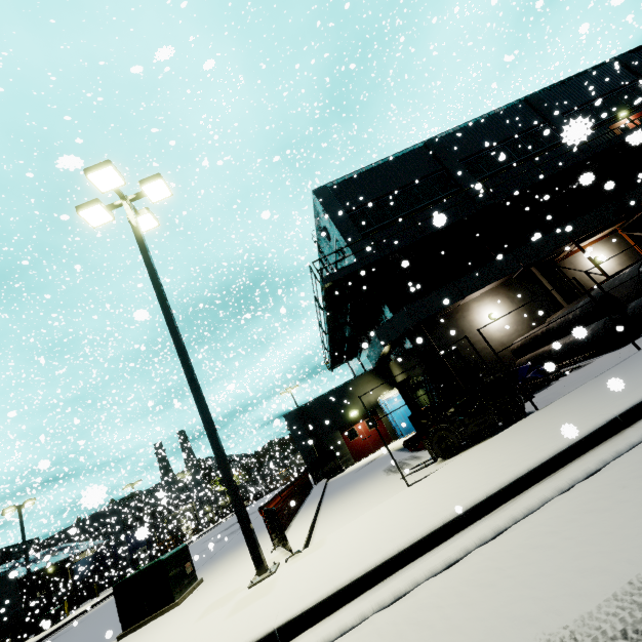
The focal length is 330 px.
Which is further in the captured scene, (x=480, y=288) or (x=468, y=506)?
(x=480, y=288)

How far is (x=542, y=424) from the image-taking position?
584cm

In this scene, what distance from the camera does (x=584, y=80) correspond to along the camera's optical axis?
74.0 feet

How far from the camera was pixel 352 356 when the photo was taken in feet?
103

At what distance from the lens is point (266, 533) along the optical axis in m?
11.5

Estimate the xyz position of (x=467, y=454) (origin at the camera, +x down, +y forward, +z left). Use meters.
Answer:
(2.72, 6.67, -2.98)

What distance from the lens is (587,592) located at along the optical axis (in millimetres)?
2247

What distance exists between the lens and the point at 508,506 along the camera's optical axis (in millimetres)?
3923

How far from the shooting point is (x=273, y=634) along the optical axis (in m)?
3.71

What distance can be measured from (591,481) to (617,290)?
1172 centimetres

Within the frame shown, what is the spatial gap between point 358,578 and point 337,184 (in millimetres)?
20180

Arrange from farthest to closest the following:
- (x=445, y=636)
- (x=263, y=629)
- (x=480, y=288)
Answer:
(x=480, y=288), (x=263, y=629), (x=445, y=636)

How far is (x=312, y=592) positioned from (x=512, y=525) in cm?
246

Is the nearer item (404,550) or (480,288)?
(404,550)

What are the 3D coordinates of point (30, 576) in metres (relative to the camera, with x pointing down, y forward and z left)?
(20.66, 26.75, 23.48)

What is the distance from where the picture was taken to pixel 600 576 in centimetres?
231

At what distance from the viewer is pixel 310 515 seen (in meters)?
10.2

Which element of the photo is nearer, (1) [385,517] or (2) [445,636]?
(2) [445,636]

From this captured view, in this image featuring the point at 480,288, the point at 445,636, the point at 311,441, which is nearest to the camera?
the point at 445,636

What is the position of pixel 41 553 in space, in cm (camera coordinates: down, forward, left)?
(3107, 4431, 3739)

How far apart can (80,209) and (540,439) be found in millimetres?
11670

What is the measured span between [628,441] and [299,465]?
65.8 meters

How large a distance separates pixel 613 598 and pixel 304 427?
71.3ft
